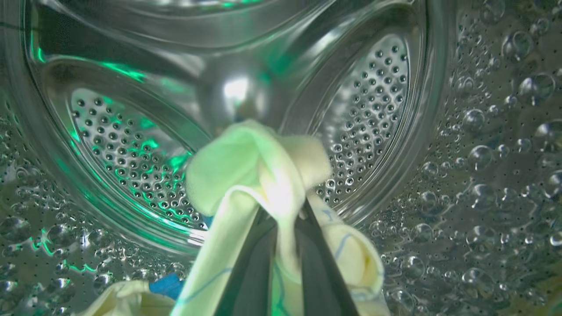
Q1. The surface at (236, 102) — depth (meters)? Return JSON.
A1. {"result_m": 0.229}

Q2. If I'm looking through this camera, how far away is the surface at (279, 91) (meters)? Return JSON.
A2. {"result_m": 0.231}

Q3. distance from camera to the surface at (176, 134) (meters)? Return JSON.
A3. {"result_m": 0.238}

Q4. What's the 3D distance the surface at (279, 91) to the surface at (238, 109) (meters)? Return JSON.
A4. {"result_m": 0.048}

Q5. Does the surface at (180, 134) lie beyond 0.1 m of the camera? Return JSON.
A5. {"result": true}

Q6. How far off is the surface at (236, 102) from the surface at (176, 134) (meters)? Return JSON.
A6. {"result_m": 0.076}

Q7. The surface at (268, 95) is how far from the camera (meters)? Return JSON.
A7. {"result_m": 0.229}

